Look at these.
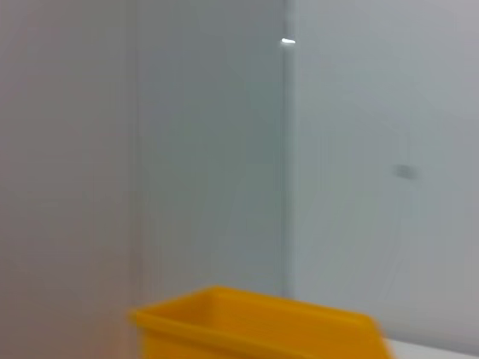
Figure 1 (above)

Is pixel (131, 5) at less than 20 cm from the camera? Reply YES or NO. NO.
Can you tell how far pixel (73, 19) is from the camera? 51.2 cm.
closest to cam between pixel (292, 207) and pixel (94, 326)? Pixel (94, 326).
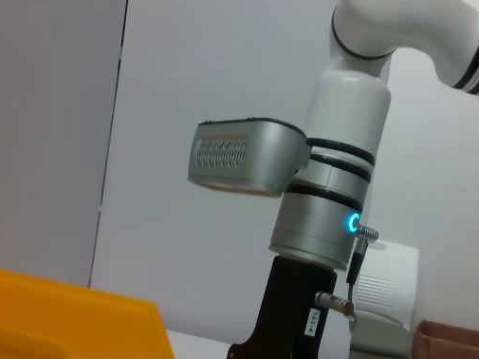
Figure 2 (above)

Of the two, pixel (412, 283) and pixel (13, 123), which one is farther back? Pixel (412, 283).
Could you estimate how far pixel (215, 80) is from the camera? 87.2 cm.
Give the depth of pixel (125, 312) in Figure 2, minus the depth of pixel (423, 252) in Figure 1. -34.3 cm.
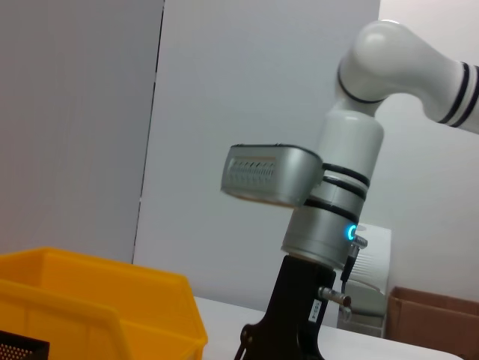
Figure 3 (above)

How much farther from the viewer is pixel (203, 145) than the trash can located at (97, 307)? 51.7 cm.
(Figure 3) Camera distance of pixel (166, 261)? 90.1 cm.
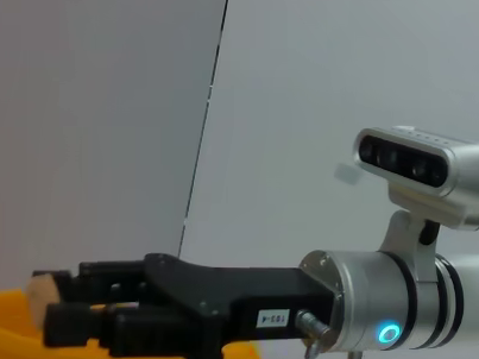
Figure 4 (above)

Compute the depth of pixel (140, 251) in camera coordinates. 86.2 cm.
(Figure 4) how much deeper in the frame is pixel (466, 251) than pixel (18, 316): 28.3 cm.
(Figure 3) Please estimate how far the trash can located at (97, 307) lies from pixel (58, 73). 38.7 cm.
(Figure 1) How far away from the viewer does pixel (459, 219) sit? 81.0 cm.
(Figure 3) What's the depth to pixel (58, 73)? 63.1 cm.
